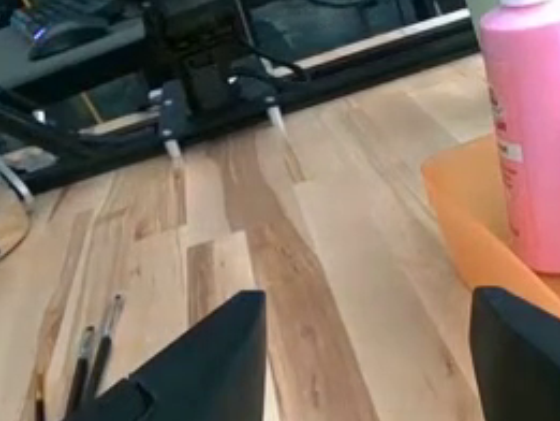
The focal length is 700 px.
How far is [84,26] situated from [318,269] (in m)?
0.752

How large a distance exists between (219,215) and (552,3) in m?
0.311

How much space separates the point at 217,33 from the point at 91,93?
1.368ft

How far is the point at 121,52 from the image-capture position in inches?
39.82

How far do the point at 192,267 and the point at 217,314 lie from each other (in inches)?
15.52

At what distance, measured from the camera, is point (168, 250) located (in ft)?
1.702

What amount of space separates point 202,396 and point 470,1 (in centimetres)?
52.7

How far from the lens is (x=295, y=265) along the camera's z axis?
44.7 cm

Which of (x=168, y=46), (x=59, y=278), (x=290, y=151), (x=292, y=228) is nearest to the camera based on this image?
(x=292, y=228)

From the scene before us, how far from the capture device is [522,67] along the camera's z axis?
309 millimetres

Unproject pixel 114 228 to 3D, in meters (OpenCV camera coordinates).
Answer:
(-0.136, 0.015, 0.584)

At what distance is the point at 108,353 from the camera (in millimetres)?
422

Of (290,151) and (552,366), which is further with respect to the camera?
(290,151)

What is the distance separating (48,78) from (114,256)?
545 millimetres

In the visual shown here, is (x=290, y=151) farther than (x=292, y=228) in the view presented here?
Yes

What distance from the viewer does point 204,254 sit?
49.6cm

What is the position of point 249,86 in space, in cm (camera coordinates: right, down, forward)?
(-3.1, -13.0, 73.0)

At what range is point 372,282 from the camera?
0.405 m

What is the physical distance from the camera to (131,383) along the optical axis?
7.4cm

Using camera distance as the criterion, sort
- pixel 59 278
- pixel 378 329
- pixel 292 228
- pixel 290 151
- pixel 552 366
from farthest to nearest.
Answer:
pixel 290 151
pixel 59 278
pixel 292 228
pixel 378 329
pixel 552 366

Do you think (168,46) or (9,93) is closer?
(168,46)

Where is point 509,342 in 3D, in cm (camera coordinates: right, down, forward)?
(2.9, 1.7, 8.7)

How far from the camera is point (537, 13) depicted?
0.989ft
